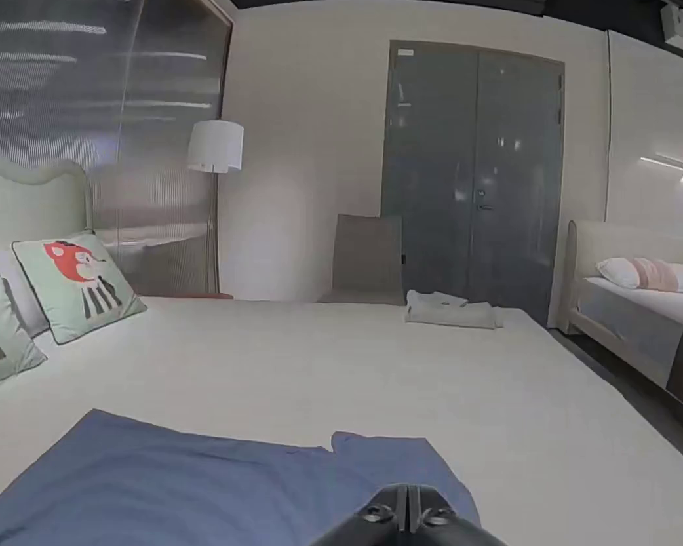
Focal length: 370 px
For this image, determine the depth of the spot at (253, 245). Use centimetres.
302.6 cm

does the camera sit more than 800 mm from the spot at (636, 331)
Yes

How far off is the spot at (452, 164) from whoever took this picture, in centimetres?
277.1 cm

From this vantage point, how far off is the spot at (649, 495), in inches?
11.9 in

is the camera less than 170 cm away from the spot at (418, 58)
No

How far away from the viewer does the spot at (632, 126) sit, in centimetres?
241.0 cm

